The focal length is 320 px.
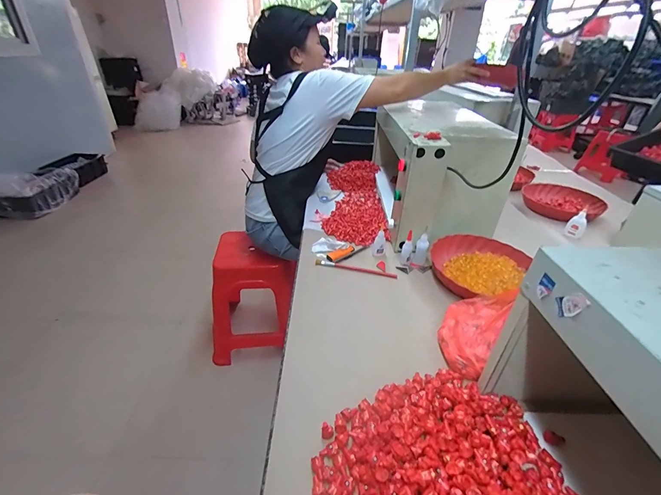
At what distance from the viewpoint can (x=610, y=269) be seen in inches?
12.87

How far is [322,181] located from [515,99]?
0.913 metres

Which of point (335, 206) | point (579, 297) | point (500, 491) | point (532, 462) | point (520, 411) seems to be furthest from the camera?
point (335, 206)

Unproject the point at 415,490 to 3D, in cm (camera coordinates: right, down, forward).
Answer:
(9.9, 28.6, 37.6)

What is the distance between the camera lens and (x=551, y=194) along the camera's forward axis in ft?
4.023

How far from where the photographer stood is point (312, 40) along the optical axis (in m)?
1.103

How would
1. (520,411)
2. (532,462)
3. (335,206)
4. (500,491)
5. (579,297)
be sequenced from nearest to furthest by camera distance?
(579,297)
(500,491)
(532,462)
(520,411)
(335,206)

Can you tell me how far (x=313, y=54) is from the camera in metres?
1.116

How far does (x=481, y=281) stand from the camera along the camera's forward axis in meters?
0.714

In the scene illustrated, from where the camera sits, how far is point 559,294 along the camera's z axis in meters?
0.335

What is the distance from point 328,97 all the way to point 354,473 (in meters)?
1.026

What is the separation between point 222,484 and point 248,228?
0.921 m

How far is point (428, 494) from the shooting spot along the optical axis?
1.194ft

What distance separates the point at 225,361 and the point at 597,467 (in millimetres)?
1286

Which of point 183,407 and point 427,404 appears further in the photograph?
point 183,407

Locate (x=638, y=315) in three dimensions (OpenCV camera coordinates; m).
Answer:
(0.261, 0.057, 0.275)

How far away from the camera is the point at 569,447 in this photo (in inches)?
17.68

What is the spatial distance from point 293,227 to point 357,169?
39.8 cm

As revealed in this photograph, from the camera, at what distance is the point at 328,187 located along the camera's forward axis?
4.015 ft

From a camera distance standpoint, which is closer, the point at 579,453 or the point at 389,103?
the point at 579,453

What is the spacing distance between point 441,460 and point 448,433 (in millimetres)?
38

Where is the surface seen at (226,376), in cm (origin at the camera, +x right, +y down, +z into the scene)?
(-45.2, 55.6, 136.8)
